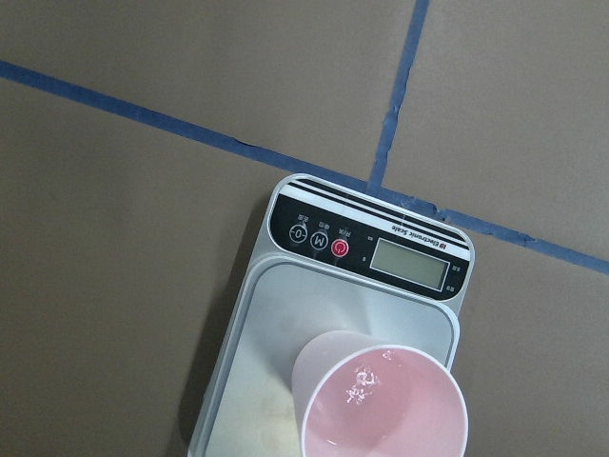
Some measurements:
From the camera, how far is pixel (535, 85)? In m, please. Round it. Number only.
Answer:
0.37
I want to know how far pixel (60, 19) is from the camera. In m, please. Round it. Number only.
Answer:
0.31
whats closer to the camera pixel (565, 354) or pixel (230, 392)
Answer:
pixel (230, 392)
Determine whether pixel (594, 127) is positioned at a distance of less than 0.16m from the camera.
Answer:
no
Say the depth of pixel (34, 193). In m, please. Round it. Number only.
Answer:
0.30
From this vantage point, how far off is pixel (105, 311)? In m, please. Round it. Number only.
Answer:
0.31
